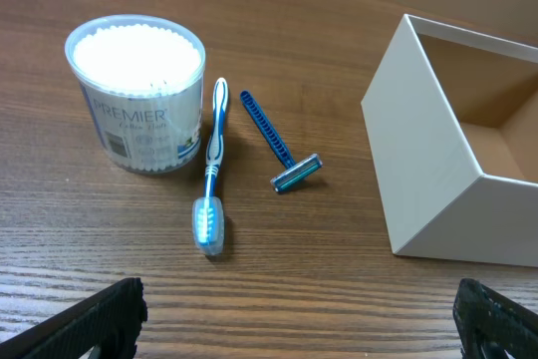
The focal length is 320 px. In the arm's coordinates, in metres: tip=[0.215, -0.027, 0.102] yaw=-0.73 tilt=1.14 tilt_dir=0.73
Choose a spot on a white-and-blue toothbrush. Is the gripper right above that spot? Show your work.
White-and-blue toothbrush: pixel (208, 222)
Spot straight below the gripper: below the picture
Gap right in the picture ≈ -0.037 m
Gap up in the picture ≈ 0.074 m
Picture right, in the arm's axes = (cos(yaw), sin(yaw)) = (cos(-0.73), sin(-0.73)) = (0.745, -0.667)
Picture up, in the arm's axes = (-sin(yaw), cos(yaw)) = (0.667, 0.745)
Move = gap right · picture right + gap up · picture up = -0.037 · (0.745, -0.667) + 0.074 · (0.667, 0.745) = (0.022, 0.080) m
Target = tip + move = (0.215, -0.027) + (0.022, 0.080) = (0.237, 0.053) m
Distance to move = √(0.022² + 0.080²) = 0.083 m
Lined up (within 0.02 m)? 0.083 ≥ 0.02, so no
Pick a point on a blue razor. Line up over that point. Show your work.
Blue razor: pixel (299, 170)
Spot straight below the gripper: below the picture
Gap right in the picture ≈ 0.024 m
Gap up in the picture ≈ 0.135 m
Picture right, in the arm's axes = (cos(yaw), sin(yaw)) = (cos(-0.73), sin(-0.73)) = (0.745, -0.667)
Picture up, in the arm's axes = (-sin(yaw), cos(yaw)) = (0.667, 0.745)
Move = gap right · picture right + gap up · picture up = 0.024 · (0.745, -0.667) + 0.135 · (0.667, 0.745) = (0.108, 0.085) m
Target = tip + move = (0.215, -0.027) + (0.108, 0.085) = (0.323, 0.058) m
Distance to move = √(0.108² + 0.085²) = 0.137 m
Already lined up (within 0.02 m)? 0.137 ≥ 0.02, so no
